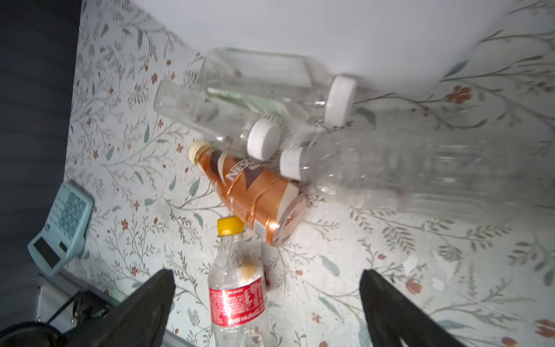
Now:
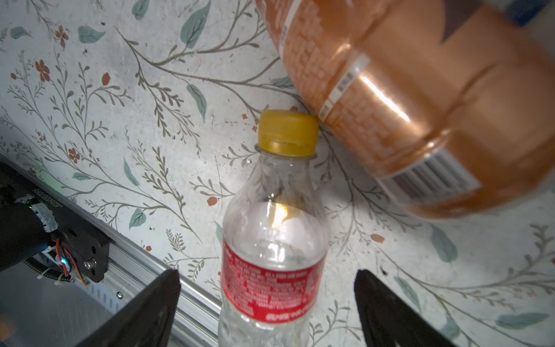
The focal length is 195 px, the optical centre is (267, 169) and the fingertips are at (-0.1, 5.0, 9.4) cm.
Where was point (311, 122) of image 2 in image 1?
[235, 218]
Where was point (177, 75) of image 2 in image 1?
[188, 210]
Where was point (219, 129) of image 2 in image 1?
[210, 231]
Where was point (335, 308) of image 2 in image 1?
[297, 339]
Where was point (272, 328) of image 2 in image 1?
[233, 331]
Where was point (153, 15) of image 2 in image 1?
[177, 187]
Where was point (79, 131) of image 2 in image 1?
[139, 253]
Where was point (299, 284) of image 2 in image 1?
[240, 296]
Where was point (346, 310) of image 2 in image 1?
[304, 338]
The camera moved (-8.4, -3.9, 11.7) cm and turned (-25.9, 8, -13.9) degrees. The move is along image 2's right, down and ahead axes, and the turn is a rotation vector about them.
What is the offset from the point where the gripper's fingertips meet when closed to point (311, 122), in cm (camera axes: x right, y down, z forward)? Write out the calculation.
In image 1: (235, 218)
Lens distortion: small
With the camera's turn undone = (235, 218) rotated by (25.9, -8, 13.9) degrees = (206, 116)
Shift in x = 206 − 311 = -105 px
Pixels from centre = 206 − 267 = -61 px
Depth = (focal length × move right − pixels from centre × move ahead) / shift = (195 × (-8.4) − (-61) × 11.7) / (-105) = (-1638 − (-713.7)) / (-105) = -924.3 / (-105) = 8.8 cm
Right of the camera = (x − centre x) × depth / focal length = (311 − 267) × 8.8 / 195 = 2.0 cm
Down from the camera = (y − centre y) × depth / focal length = (122 − 169) × 8.8 / 195 = -2.1 cm
Offset = (right, down, depth) − fingertips = (2.0, -2.1, 8.8) − (-0.1, 5.0, 9.4) = (2.1, -7.1, -0.6) cm
Is that point where the fingertips would close? no
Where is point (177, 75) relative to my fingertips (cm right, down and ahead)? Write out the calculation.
In image 1: (188, 210)
Lens distortion: small
With the camera's turn undone = (188, 210) rotated by (25.9, -8, 13.9) degrees = (154, 94)
Shift in x = 154 − 177 = -23 px
Pixels from centre = 154 − 267 = -113 px
Depth = (focal length × move right − pixels from centre × move ahead) / shift = (195 × (-8.4) − (-113) × 11.7) / (-23) = (-1638 − (-1322.1)) / (-23) = -315.9 / (-23) = 13.7 cm
Right of the camera ≈ -6.3 cm
Down from the camera ≈ -6.2 cm
Offset = (right, down, depth) − fingertips = (-6.3, -6.2, 13.7) − (-0.1, 5.0, 9.4) = (-6.2, -11.2, 4.3) cm
Is that point where the fingertips would close? no
